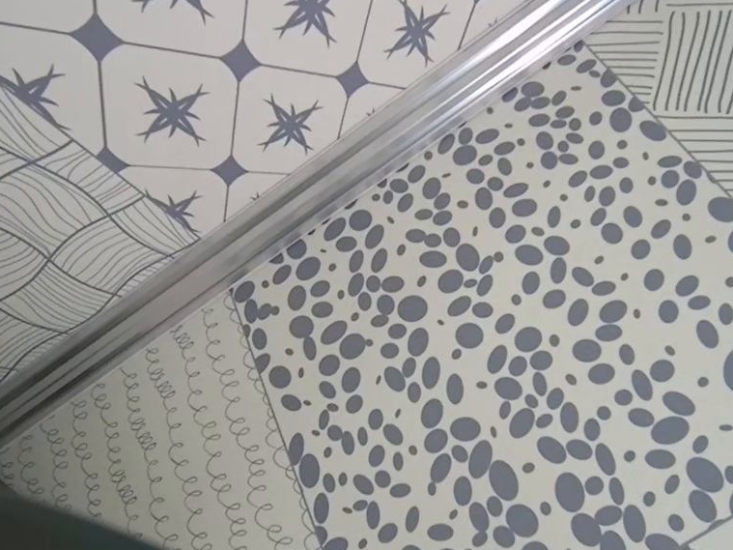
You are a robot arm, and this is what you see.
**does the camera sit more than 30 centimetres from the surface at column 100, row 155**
Yes.

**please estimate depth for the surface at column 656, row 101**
46.2 centimetres.

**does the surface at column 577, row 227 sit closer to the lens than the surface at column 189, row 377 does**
Yes.

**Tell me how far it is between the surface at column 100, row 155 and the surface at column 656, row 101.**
38.5 centimetres.

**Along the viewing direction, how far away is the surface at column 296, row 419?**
47.5 centimetres.

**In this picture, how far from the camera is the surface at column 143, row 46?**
40.1 centimetres.

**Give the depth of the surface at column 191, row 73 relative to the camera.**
42.8 centimetres.

